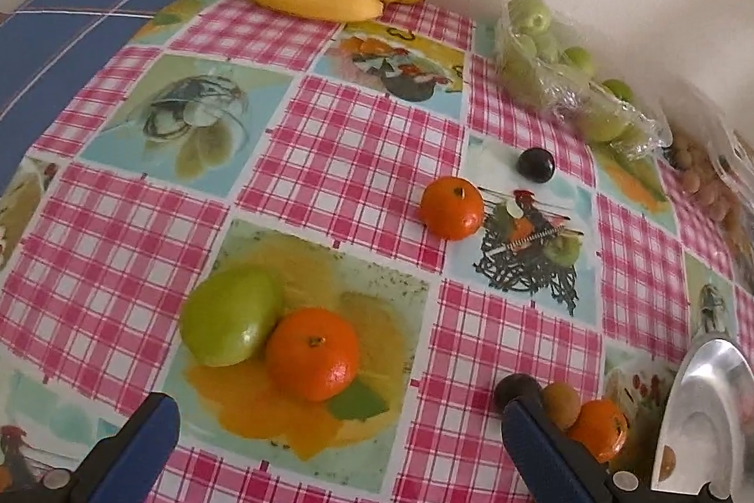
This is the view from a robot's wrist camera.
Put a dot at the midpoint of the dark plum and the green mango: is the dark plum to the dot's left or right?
right
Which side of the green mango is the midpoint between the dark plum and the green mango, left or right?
right
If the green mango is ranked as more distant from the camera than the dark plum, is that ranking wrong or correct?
wrong
